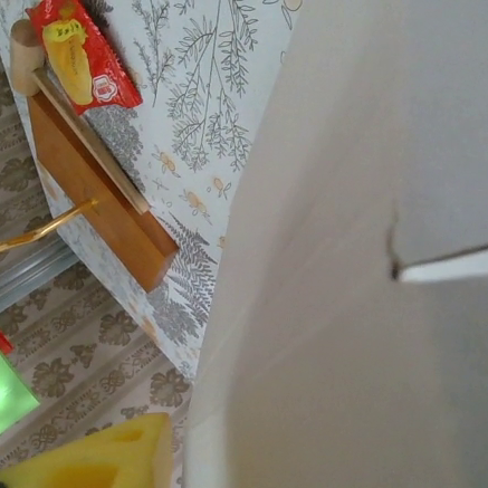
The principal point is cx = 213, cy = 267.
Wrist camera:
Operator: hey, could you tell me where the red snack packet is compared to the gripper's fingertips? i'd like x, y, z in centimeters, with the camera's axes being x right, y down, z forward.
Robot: (-9.0, -17.8, 20.6)
